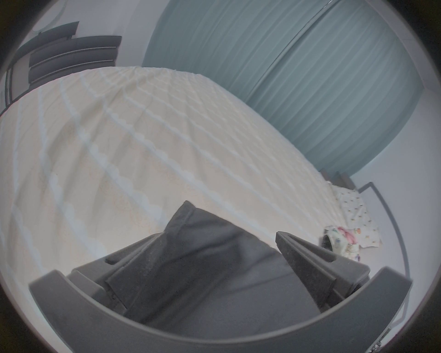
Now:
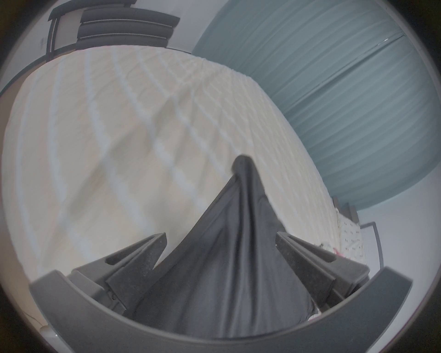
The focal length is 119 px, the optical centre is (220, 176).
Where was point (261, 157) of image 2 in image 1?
[207, 150]
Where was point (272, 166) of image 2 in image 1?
[227, 159]
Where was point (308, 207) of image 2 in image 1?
[295, 193]
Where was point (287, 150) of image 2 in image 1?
[251, 135]
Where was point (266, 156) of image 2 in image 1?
[216, 148]
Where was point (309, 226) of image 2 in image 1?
[302, 217]
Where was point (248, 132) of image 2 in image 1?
[185, 126]
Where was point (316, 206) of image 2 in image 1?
[305, 187]
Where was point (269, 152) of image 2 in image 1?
[222, 142]
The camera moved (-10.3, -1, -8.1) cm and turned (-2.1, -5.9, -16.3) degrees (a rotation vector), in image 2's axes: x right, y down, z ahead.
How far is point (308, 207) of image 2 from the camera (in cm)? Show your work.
Same point in image 1: (295, 193)
Lens distortion: too large to triangulate
Estimated depth ≈ 42.7 cm
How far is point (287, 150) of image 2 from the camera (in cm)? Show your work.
Same point in image 1: (251, 135)
Lens distortion: too large to triangulate
Estimated depth ≈ 51.3 cm
